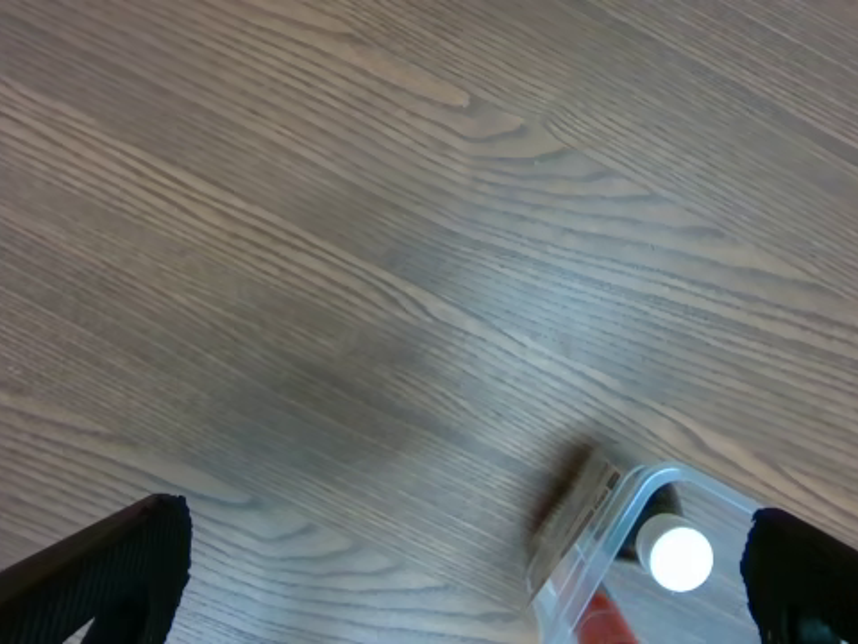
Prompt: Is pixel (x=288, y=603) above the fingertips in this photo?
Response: no

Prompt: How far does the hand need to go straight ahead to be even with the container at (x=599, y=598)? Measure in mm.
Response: 130

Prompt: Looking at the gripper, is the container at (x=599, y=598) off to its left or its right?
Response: right

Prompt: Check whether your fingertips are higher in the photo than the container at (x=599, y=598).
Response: yes

